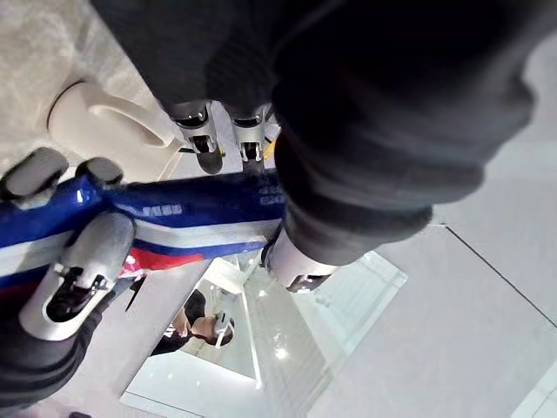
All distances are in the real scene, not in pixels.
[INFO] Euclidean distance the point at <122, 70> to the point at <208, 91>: 0.31 m
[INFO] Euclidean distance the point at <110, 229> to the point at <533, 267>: 1.21 m
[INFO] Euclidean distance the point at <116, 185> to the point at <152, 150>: 0.22 m
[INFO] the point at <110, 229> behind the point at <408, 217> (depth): 0.03 m
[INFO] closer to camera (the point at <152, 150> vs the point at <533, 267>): the point at <152, 150>
